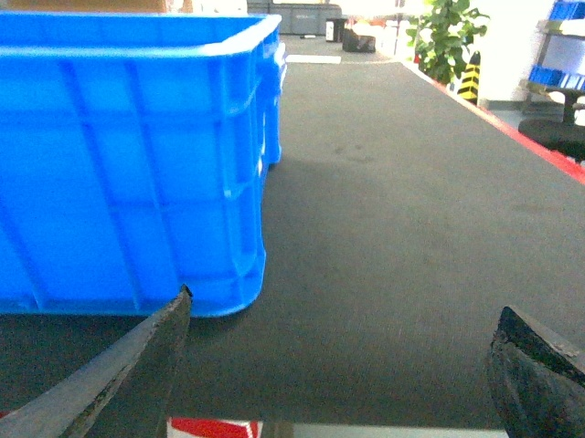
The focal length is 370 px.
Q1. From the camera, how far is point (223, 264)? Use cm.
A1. About 23.1 cm.

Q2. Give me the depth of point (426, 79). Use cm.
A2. About 102.4 cm.

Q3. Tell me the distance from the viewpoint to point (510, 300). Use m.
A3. About 0.269 m.

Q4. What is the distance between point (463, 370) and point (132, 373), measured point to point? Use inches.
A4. About 8.3 in.

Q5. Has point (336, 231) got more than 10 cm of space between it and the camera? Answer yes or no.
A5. Yes.

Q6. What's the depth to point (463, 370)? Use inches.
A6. About 8.8 in.

